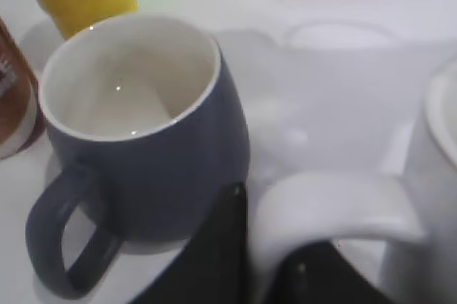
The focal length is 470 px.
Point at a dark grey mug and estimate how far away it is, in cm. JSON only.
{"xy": [141, 103], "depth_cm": 25.6}
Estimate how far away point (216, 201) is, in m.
0.22
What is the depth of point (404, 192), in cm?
8.5
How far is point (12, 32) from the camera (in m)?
0.37
